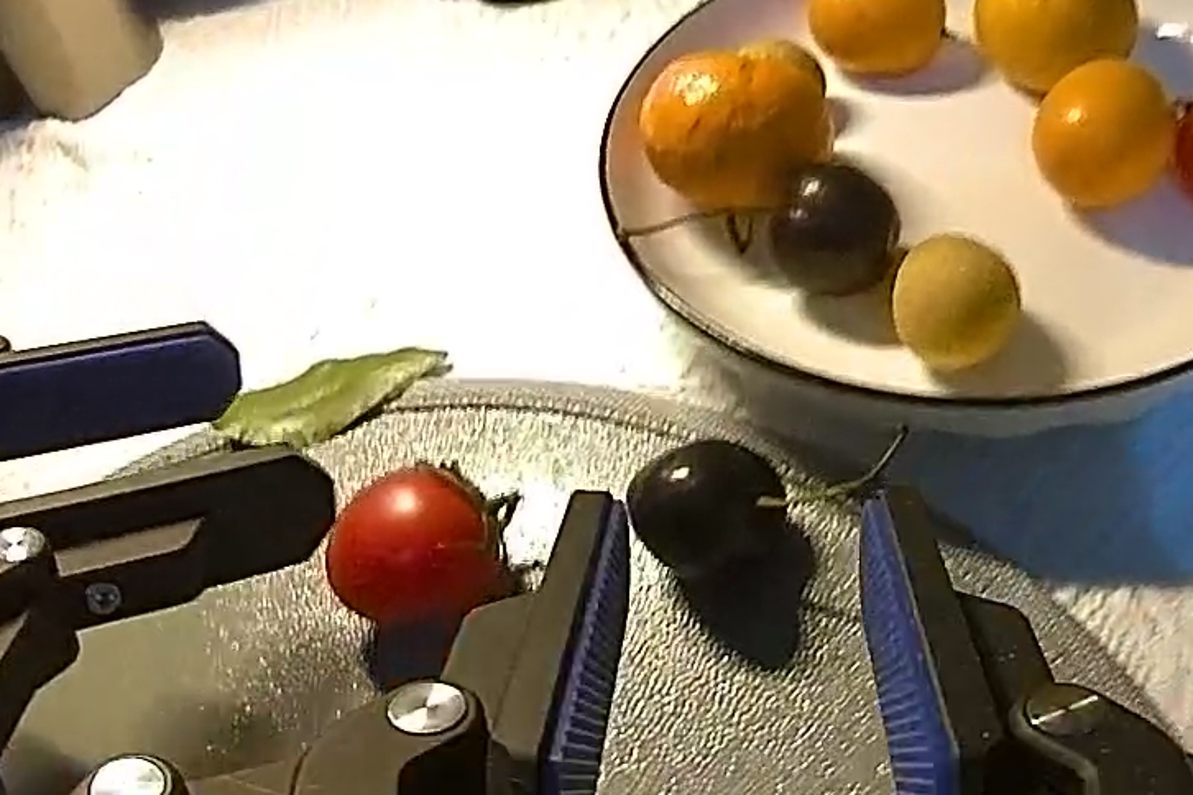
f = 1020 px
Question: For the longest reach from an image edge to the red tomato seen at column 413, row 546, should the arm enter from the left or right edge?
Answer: right

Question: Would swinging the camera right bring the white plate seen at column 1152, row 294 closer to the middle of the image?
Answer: yes

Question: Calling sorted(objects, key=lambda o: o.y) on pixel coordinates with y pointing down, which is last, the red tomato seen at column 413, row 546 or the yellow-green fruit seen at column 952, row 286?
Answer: the red tomato

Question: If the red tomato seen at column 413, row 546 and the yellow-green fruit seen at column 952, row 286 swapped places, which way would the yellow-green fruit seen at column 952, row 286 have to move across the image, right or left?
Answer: left

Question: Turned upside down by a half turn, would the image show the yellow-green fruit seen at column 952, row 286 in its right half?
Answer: no

